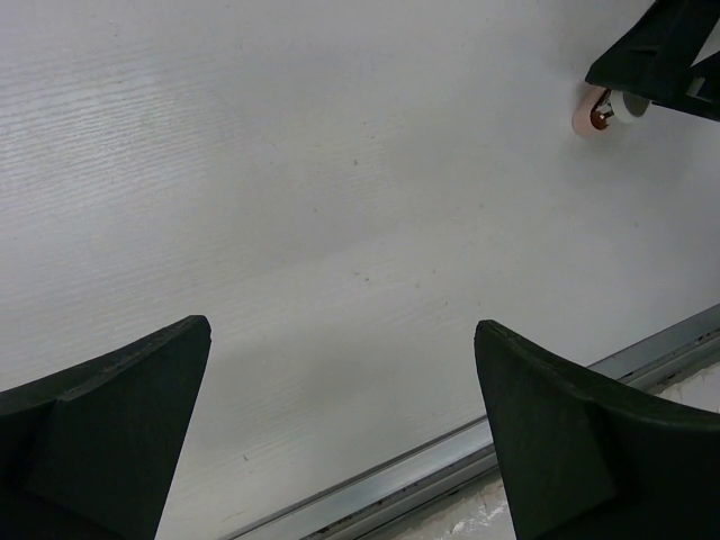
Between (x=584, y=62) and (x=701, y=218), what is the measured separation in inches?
6.64

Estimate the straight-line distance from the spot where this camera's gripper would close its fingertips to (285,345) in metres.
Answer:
0.127

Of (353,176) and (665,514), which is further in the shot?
(353,176)

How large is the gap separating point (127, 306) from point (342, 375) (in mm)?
132

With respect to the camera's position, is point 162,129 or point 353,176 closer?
point 162,129

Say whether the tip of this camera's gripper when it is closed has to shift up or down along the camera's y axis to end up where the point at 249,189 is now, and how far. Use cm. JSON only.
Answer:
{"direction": "up", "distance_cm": 6.8}

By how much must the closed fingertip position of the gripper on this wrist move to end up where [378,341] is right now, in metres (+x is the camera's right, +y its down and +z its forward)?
(0.020, 0.025, 0.136)

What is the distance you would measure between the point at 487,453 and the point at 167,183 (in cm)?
28.2

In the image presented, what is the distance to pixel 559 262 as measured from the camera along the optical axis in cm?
32.4

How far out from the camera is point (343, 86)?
10.55 inches

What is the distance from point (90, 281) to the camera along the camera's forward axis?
235mm

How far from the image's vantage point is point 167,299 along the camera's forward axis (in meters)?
0.247

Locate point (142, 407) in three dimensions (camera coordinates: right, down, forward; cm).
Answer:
(-5.1, 3.1, 10.4)

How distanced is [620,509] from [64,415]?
0.094 m

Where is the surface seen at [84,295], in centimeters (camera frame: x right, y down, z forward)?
(-14.6, 1.0, 23.4)

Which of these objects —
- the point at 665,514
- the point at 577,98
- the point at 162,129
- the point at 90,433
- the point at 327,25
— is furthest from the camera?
the point at 577,98

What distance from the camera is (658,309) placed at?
35.6cm

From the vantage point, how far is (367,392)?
286 millimetres

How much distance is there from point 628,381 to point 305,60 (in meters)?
0.352

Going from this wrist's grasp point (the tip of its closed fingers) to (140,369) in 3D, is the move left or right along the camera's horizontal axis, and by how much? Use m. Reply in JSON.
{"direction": "left", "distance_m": 0.045}

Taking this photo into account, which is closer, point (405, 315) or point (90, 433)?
point (90, 433)

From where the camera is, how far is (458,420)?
30.7 cm

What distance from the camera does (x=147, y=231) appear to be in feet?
0.792

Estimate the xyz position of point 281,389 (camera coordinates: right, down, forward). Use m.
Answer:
(-0.045, 0.069, 0.269)

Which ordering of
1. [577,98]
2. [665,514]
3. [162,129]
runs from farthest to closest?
[577,98], [162,129], [665,514]

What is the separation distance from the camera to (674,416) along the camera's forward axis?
0.068 m

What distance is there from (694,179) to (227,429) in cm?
40.6
